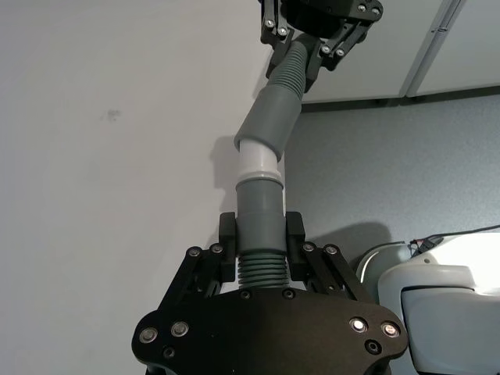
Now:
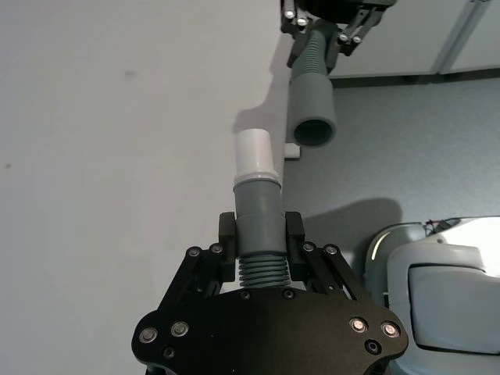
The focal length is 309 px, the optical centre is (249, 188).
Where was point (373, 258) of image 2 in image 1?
[362, 282]
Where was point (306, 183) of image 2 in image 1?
[289, 208]
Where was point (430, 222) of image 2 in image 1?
[414, 241]
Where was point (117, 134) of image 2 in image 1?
[102, 180]
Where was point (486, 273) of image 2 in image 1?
[476, 292]
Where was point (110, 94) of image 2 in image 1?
[92, 135]
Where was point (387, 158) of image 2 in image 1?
[366, 179]
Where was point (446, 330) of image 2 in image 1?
[447, 356]
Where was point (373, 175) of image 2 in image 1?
[354, 196]
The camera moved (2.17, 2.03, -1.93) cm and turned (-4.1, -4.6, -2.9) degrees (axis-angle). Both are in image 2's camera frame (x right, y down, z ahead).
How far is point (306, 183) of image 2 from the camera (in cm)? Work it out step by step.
Match in image 1: (289, 208)
Lens distortion: small
Without the rotation = (289, 208) rotated by (4.1, 4.6, 2.9) degrees = (314, 189)
Disparity in x = 314 - 306 = 8 px, too small to triangulate
Depth ≈ 109.3 cm
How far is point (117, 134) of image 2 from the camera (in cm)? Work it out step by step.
Match in image 1: (102, 180)
Lens distortion: small
Without the rotation = (102, 180) rotated by (4.1, 4.6, 2.9) degrees = (132, 152)
Disparity in y = 152 - 134 = 18 px
Pixels from centre = 152 - 188 = -36 px
Depth = (focal length × move down - pixels from centre × move ahead) / disparity = (309 × 2.03 - (-36) × (-1.93)) / 18 = (627.27 - 69.48) / 18 = 557.79 / 18 = 31.0 cm
